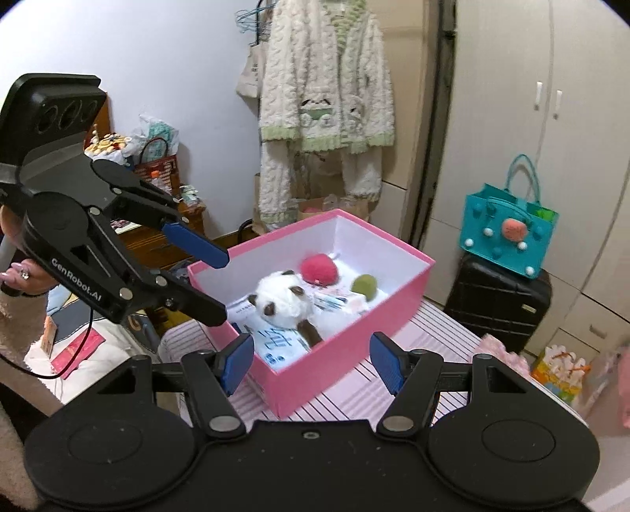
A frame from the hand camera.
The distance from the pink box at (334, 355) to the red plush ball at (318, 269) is 21.0 centimeters.
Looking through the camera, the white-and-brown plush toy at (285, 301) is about 38.1 centimeters away.
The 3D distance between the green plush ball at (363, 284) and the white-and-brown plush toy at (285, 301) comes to 15.0 centimeters.
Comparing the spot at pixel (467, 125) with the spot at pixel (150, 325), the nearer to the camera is the spot at pixel (467, 125).
